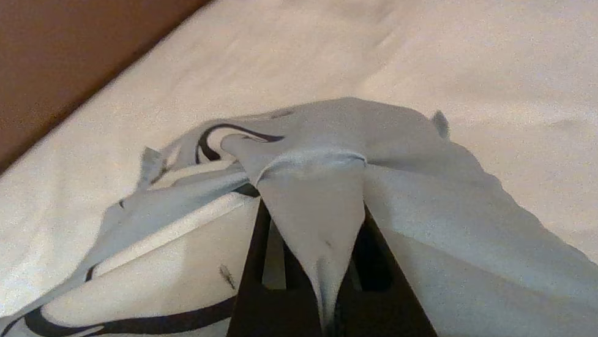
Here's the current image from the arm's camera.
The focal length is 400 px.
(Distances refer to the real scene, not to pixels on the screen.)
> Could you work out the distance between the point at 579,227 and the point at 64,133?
roughly 762 mm
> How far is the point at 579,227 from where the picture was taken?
It's 509 mm away.
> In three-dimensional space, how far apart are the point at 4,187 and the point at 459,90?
Straight line: 706 mm.
